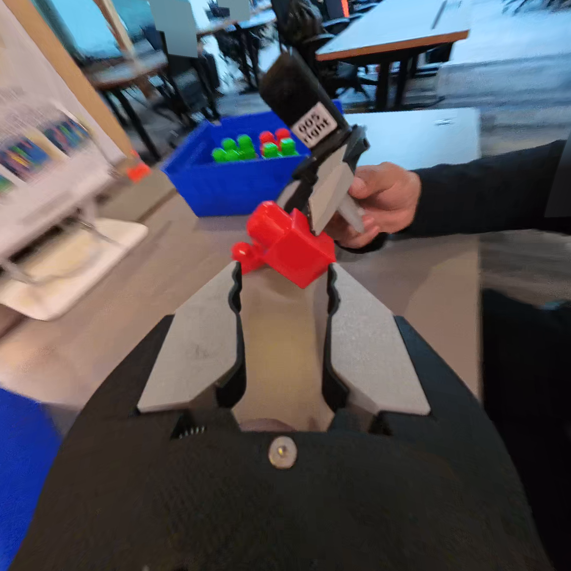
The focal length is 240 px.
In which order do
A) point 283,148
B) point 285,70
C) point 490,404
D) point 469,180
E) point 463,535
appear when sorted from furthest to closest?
point 283,148, point 490,404, point 469,180, point 285,70, point 463,535

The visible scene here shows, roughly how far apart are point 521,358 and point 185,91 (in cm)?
326.9

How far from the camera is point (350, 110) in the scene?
2.648 metres

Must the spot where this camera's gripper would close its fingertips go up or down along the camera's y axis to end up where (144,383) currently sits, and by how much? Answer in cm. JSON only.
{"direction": "down", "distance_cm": 4.2}

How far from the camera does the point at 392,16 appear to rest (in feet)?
5.523

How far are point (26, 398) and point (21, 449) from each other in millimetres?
98

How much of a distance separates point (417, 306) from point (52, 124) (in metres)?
0.517

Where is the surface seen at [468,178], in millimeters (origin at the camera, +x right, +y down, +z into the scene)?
(227, -133, 298)

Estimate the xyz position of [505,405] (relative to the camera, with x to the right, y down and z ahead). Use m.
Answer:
(0.305, 0.166, 0.332)

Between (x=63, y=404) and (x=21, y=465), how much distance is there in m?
0.114

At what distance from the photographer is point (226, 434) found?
0.053 m

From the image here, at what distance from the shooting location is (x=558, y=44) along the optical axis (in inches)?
109.59

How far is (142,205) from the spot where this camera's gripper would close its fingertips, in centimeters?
53.2

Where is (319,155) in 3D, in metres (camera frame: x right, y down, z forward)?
(0.032, -0.122, 0.226)

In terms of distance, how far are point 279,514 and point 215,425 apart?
0.92 inches

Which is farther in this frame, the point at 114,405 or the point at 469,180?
the point at 469,180

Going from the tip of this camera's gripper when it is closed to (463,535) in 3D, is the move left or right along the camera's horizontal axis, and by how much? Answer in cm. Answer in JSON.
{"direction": "right", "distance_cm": 3.0}

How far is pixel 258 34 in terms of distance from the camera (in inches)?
163.03

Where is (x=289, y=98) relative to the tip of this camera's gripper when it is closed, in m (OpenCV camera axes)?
(0.004, -0.161, 0.073)

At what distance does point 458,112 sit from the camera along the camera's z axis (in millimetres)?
553

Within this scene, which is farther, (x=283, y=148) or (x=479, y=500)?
(x=283, y=148)

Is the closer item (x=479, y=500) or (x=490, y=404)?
(x=479, y=500)

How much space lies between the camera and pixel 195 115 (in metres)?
3.372

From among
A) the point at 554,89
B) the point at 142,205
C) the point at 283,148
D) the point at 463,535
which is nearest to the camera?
the point at 463,535

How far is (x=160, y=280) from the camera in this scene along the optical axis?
1.235 feet

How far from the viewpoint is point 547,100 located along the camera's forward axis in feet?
6.724
